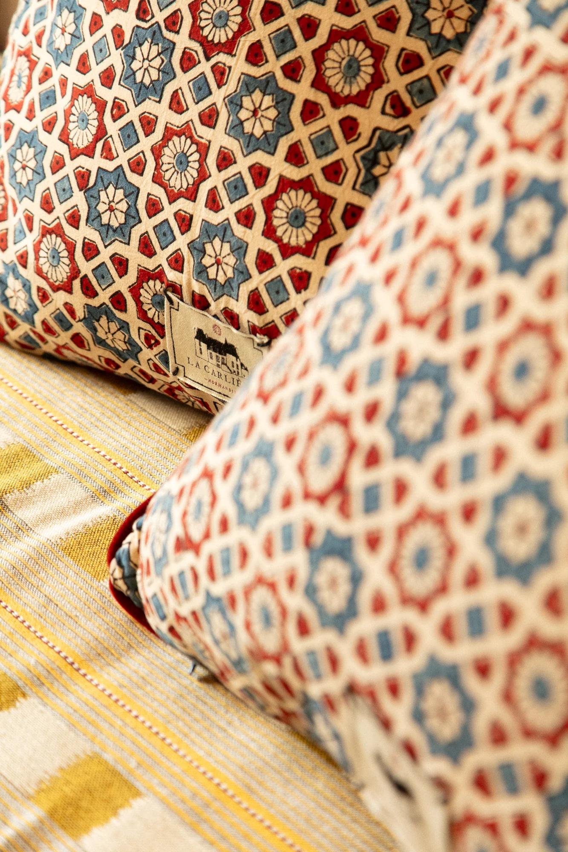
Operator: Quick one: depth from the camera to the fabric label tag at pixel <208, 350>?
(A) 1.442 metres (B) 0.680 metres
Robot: B
